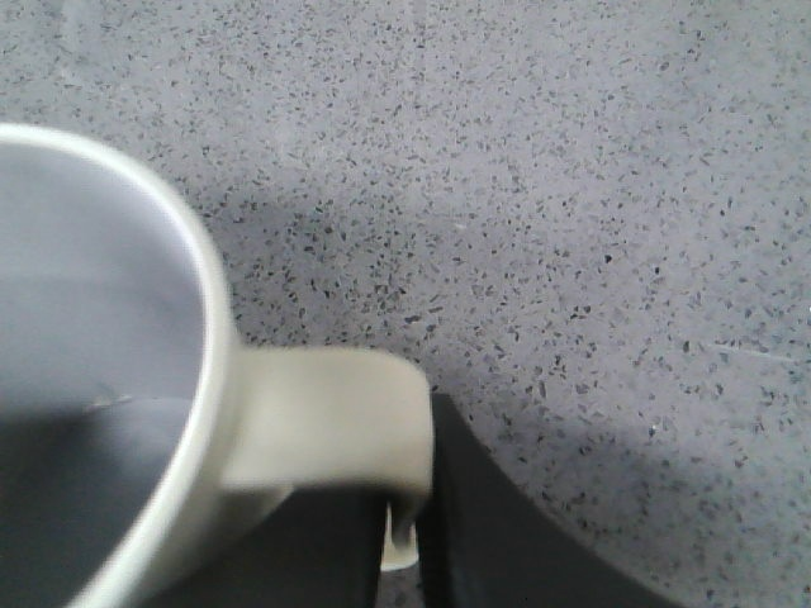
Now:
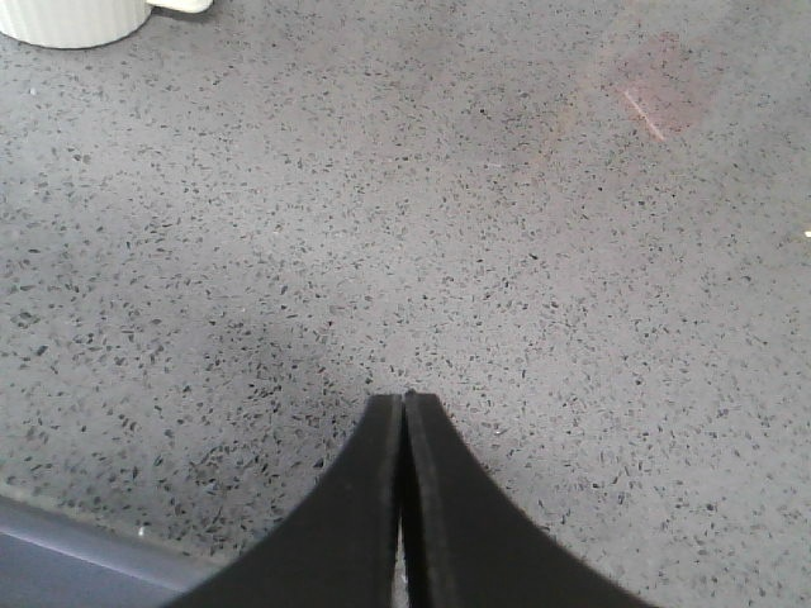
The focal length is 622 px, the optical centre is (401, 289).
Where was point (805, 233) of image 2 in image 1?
out of view
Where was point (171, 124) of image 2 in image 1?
out of view
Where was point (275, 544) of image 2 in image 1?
on the gripper
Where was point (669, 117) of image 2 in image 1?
out of view
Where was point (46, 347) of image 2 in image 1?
out of view
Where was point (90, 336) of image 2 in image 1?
out of view
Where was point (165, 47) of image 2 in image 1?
out of view
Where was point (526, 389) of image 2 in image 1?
out of view
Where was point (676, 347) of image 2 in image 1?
out of view
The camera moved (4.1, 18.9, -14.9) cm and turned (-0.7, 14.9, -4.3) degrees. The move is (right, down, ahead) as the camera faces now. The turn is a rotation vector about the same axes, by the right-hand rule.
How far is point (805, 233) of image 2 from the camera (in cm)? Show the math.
In image 1: out of view, so can't triangulate
Depth ≈ 32.8 cm
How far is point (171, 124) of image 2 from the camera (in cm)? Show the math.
In image 1: out of view, so can't triangulate
Depth ≈ 26.2 cm
